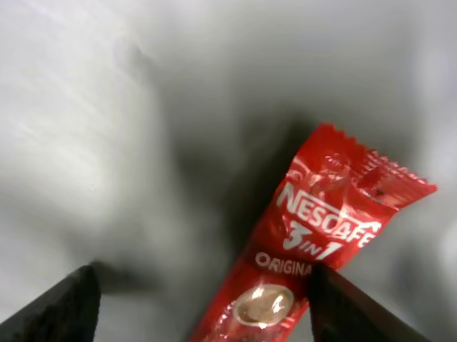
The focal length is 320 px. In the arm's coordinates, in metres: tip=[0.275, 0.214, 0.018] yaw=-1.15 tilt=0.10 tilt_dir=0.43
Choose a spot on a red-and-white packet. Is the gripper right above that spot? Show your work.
Red-and-white packet: at (346, 189)
Where the gripper would land: (203, 262)
Offset right in the picture ≈ 0.036 m
Offset up in the picture ≈ 0.032 m
Picture right, in the arm's axes = (cos(yaw), sin(yaw)) = (cos(-1.15), sin(-1.15)) = (0.408, -0.913)
Picture up, in the arm's axes = (-sin(yaw), cos(yaw)) = (0.913, 0.408)
Move = offset right · picture right + offset up · picture up = 0.036 · (0.408, -0.913) + 0.032 · (0.913, 0.408) = (0.044, -0.020) m
Target = tip + move = (0.275, 0.214) + (0.044, -0.020) = (0.319, 0.194) m
Distance to move = √(0.044² + (-0.020)²) = 0.048 m
Lined up (within 0.02 m)? 0.048 ≥ 0.02, so no
